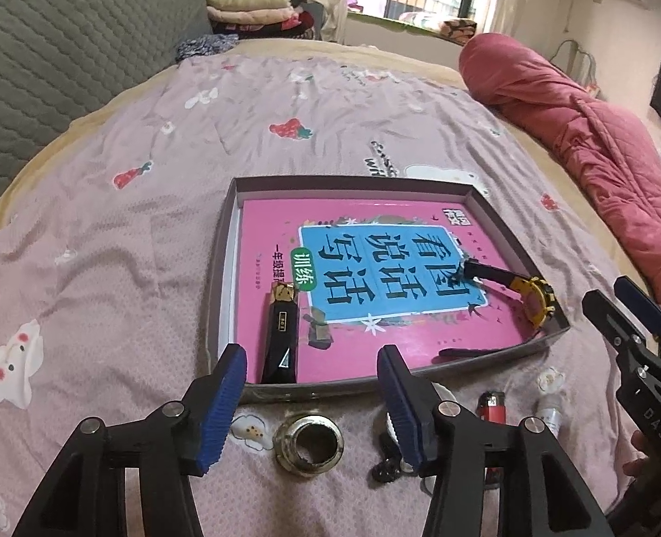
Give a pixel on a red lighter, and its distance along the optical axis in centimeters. [492, 402], 20 centimeters
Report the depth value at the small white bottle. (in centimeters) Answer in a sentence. Relative to the camera, the small white bottle sits at a depth of 17 centimeters.
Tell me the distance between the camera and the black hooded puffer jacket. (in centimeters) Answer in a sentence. The camera can't see the black hooded puffer jacket from here.
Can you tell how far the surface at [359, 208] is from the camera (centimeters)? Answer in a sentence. In camera coordinates, the surface at [359, 208] has a depth of 33 centimeters.
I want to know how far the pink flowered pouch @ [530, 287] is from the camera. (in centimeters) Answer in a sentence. I don't see any pink flowered pouch in this image.
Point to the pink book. [368, 329]
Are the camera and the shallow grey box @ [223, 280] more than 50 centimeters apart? No
